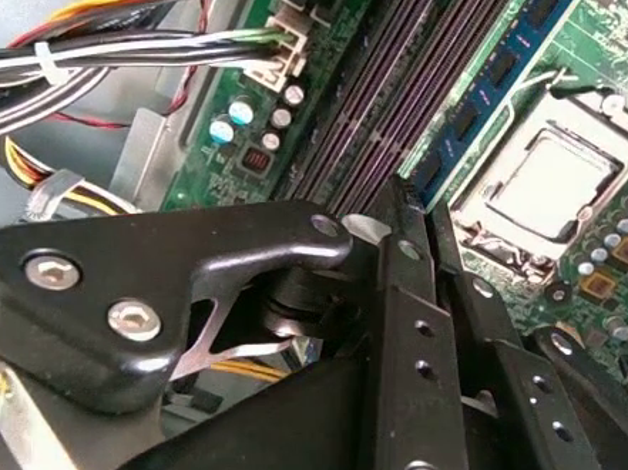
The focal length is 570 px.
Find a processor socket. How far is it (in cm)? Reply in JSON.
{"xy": [556, 173], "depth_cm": 19.9}
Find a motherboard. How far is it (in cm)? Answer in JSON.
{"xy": [615, 134], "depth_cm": 19.2}
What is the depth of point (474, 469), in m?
0.081
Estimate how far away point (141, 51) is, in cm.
13.2
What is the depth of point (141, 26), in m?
0.133
